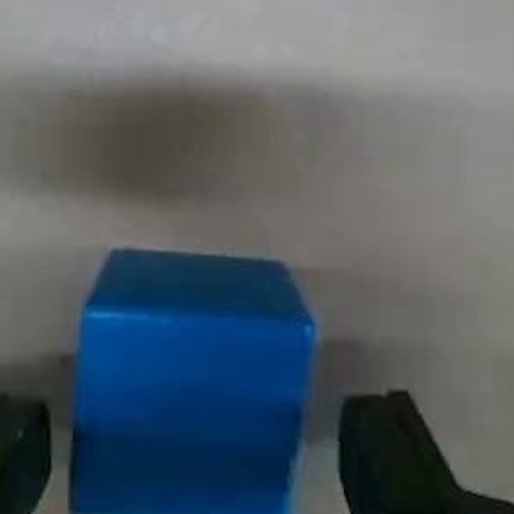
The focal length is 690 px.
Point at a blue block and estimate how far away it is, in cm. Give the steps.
Pixel: (195, 341)
Edge pixels: (77, 381), (303, 398)
Apparent size = sqrt((303 - 77)^2 + (398 - 381)^2) = 227 px
Real size: about 4.7 cm
Depth = focal length * real size / apparent size = 690 * 4.7 / 227 = 14.3 cm
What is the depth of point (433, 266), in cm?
19.1
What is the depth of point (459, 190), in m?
0.188
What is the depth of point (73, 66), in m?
0.176
